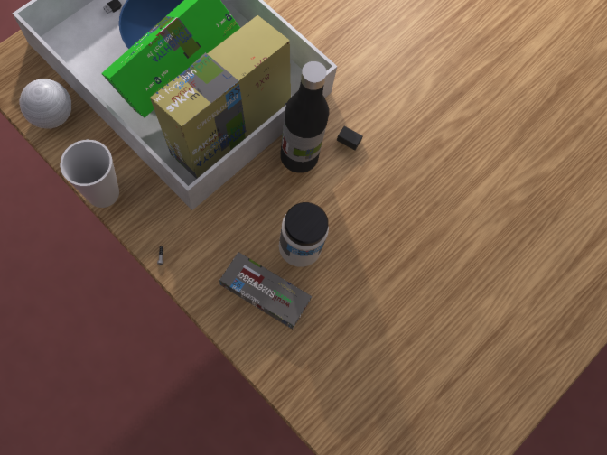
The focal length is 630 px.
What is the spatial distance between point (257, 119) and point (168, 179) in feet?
0.54

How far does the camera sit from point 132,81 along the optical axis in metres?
0.88

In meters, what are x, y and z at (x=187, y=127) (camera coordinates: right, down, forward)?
(-0.153, -0.131, 0.827)

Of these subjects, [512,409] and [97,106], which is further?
[97,106]

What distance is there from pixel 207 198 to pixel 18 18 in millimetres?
395

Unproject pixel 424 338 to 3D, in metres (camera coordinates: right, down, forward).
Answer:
(0.173, 0.159, 0.907)

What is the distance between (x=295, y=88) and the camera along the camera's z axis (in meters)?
1.02

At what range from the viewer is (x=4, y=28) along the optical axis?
1.82m

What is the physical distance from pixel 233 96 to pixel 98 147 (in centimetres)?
20.0

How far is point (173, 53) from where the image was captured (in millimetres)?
889

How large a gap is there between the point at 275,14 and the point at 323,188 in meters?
0.28

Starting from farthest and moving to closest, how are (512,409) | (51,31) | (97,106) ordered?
1. (51,31)
2. (97,106)
3. (512,409)

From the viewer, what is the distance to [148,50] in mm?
873

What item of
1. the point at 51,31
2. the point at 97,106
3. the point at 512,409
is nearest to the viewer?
the point at 512,409

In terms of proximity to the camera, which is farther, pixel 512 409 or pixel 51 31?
pixel 51 31

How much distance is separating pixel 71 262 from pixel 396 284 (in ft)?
3.26

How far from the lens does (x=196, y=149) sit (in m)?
0.88

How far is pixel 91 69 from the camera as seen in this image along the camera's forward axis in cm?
100.5

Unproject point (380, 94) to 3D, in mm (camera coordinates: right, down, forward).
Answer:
(126, -217, 1037)

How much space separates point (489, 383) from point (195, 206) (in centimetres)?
49.1

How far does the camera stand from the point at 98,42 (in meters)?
1.02

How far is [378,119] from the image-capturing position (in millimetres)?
1021

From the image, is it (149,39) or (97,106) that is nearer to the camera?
(149,39)
